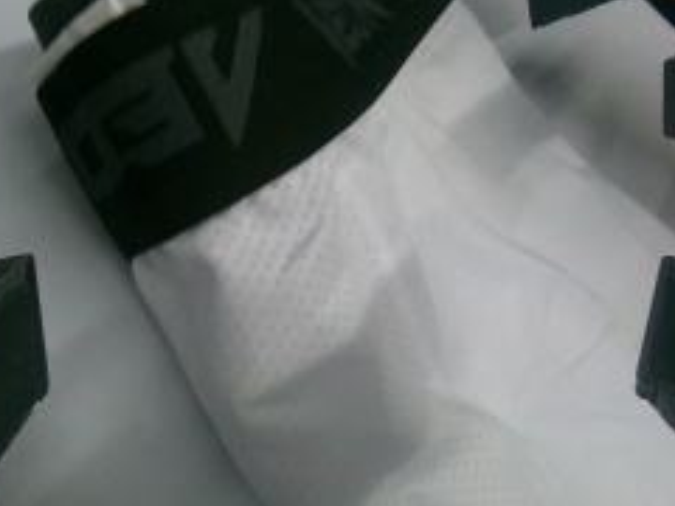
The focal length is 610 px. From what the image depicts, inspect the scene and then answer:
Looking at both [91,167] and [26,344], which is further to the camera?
[91,167]

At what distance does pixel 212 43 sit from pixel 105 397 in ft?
0.215

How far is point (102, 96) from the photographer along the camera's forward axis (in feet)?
0.324

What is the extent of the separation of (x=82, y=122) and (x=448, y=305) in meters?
0.102

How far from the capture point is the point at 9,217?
11.6cm

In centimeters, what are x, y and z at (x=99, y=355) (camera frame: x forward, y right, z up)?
(11.1, -4.4, -1.9)

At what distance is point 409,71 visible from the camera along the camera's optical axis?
0.649 feet

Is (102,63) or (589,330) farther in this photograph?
(589,330)

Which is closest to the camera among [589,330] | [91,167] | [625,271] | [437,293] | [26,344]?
[26,344]

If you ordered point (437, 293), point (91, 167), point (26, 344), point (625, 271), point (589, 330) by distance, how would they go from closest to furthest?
point (26, 344) < point (91, 167) < point (437, 293) < point (589, 330) < point (625, 271)

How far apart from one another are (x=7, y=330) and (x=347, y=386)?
6.4 centimetres

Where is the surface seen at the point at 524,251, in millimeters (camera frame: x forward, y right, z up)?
(194, 57, 1)

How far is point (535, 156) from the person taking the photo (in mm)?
224

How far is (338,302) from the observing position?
115 millimetres

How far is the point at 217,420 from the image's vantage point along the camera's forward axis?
0.369 feet

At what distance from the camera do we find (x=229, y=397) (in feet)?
0.359

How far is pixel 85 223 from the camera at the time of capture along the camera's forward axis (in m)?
0.124

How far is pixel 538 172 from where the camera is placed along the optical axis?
0.220 m

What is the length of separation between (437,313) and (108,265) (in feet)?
0.266

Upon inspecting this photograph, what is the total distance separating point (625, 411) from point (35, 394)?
0.533 ft

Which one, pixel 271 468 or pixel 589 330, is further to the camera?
pixel 589 330

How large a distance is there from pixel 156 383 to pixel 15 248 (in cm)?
3.8

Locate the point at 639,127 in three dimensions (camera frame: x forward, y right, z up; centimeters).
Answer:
(28.3, 13.5, 5.6)
